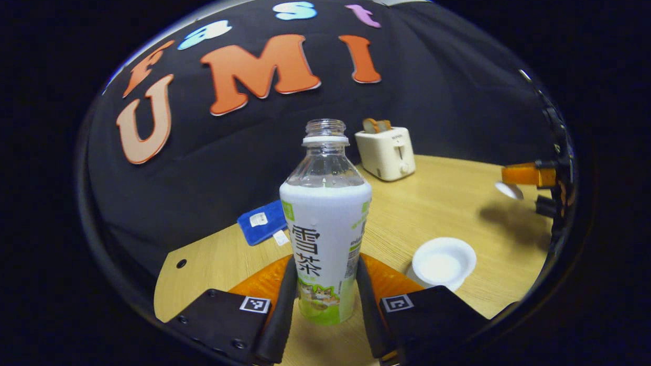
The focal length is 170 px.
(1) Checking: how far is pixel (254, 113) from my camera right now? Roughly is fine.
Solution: 0.42 m
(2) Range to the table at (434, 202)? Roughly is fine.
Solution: 0.32 m
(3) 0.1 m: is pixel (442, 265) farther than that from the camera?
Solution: yes
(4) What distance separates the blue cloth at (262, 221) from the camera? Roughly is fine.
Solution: 0.43 m
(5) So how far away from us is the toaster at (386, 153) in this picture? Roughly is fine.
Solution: 0.44 m
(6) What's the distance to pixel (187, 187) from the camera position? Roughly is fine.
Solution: 0.40 m
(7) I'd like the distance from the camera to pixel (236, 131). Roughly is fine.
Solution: 0.42 m
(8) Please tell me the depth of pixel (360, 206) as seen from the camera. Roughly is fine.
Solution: 0.09 m
